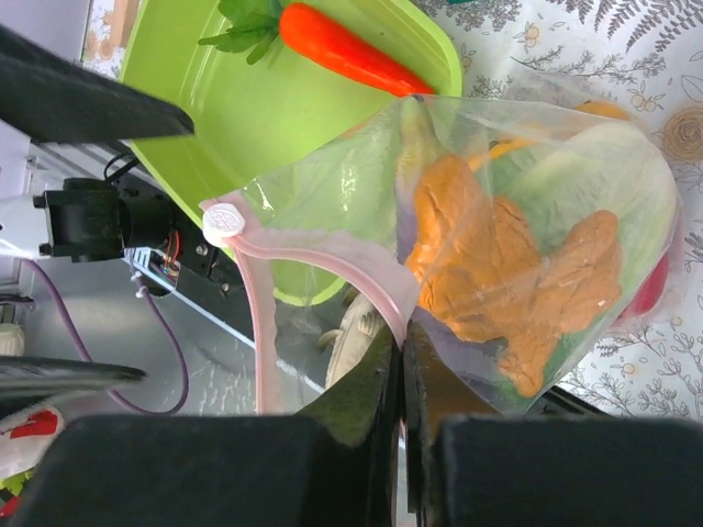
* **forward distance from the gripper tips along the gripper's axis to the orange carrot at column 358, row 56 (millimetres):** 349
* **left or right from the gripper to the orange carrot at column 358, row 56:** left
